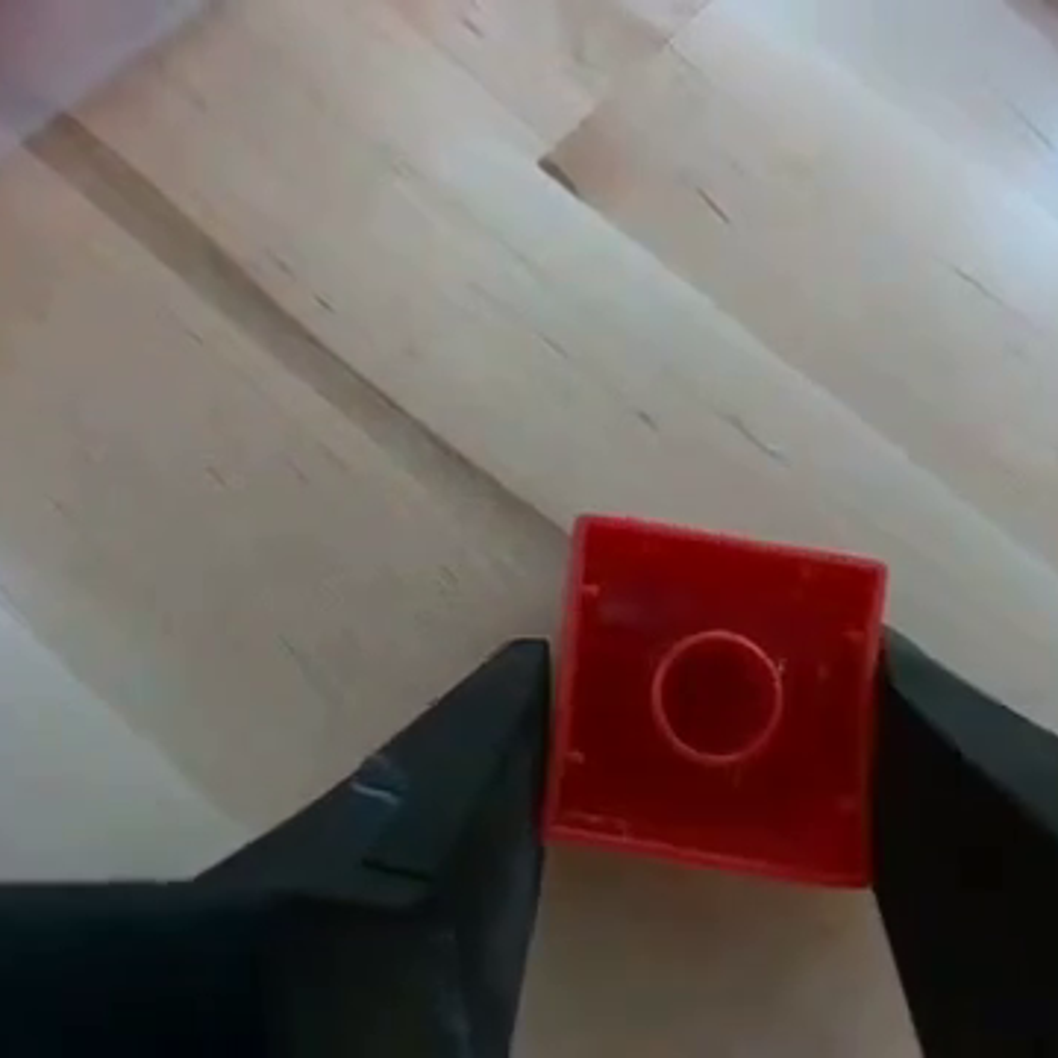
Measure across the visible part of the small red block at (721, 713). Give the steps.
Actual size ≈ 3.3 cm
Edges: (702, 862), (744, 542)
Size in pixels = √((744 - 702)² + (862 - 542)²) = 323 px
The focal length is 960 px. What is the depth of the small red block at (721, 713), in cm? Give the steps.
Distance from the camera = focal length · actual size / size in pixels = 960 · 3.3 / 323 = 9.8 cm
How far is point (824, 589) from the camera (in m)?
0.101
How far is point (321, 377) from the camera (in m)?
0.126
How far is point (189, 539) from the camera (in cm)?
11.9
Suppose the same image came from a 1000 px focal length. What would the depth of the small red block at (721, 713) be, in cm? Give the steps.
Distance from the camera = focal length · actual size / size in pixels = 1000 · 3.3 / 323 = 10.2 cm
